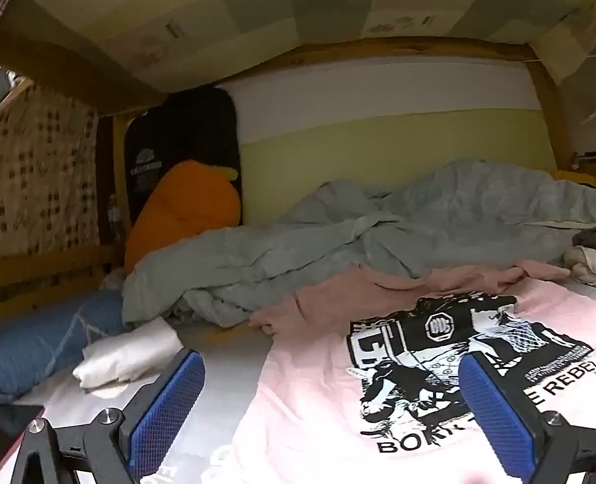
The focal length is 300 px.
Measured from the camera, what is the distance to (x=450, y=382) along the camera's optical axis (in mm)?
229

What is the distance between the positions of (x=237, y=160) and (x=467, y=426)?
3.735 feet

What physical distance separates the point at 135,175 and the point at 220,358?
1.012 m

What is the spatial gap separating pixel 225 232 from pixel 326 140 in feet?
1.785

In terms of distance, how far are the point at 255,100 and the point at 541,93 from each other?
1358mm

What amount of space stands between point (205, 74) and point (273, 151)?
425mm

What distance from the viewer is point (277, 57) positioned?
41.83 inches

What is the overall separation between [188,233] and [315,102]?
68.7 centimetres

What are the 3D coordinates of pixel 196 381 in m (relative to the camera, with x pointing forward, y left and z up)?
(0.102, 0.040, -0.052)

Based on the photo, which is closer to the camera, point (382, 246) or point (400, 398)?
point (400, 398)

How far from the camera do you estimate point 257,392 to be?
26.6cm

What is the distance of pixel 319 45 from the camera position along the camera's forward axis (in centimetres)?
103.5

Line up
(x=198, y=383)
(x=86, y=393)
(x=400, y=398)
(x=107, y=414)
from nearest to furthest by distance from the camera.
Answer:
(x=107, y=414) → (x=198, y=383) → (x=400, y=398) → (x=86, y=393)

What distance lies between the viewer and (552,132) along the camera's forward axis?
0.995 metres

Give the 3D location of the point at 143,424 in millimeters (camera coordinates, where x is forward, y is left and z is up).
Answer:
(64, 44, -49)

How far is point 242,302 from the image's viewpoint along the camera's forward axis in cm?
64.1

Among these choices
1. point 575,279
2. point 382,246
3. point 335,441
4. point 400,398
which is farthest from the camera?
point 382,246

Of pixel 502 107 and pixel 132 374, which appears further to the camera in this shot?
pixel 502 107

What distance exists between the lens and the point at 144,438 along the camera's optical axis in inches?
2.44

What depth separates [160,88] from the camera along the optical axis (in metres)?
1.018

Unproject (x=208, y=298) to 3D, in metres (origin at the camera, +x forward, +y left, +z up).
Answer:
(0.622, 0.194, -0.117)

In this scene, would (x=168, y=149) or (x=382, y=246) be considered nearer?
(x=382, y=246)

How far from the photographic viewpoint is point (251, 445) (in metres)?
0.187
